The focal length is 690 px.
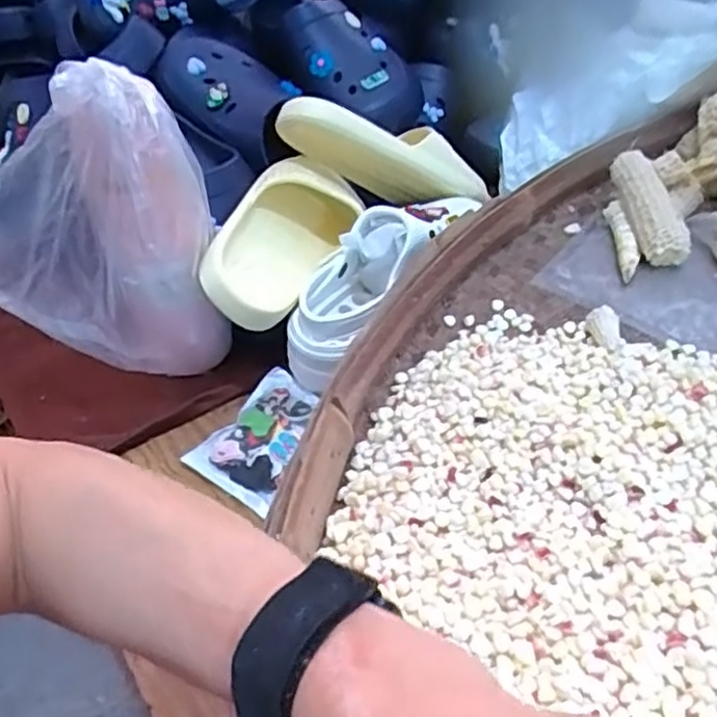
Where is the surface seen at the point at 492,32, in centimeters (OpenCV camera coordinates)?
(15.8, -38.7, 82.2)

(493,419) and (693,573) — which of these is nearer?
(693,573)

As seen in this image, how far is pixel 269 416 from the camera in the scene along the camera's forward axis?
0.56 meters

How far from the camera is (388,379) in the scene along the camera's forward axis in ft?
1.74

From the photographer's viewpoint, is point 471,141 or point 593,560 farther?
point 471,141

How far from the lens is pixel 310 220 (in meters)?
0.67

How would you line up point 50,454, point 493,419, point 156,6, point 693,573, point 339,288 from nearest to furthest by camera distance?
point 50,454 < point 693,573 < point 493,419 < point 339,288 < point 156,6

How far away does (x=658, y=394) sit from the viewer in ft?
1.62

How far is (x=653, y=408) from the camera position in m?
0.49

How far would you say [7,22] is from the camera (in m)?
0.88

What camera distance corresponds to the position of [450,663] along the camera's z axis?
0.21 metres

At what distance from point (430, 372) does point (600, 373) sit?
0.409ft

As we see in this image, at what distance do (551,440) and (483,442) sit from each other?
0.04m

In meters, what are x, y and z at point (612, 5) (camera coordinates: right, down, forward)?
(0.253, -0.351, 0.688)

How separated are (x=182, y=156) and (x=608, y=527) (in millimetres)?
378

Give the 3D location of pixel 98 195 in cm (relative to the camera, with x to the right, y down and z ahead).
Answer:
(-18.8, -11.8, 50.0)

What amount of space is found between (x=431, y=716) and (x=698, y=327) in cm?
46.2

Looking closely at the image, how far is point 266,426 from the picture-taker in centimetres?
55.0

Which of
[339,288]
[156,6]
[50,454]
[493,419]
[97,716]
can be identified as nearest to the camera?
[50,454]

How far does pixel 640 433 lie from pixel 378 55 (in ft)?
1.67

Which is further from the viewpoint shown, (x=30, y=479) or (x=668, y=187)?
(x=668, y=187)

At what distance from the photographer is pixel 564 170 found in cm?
64.3

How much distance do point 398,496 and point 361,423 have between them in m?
0.07
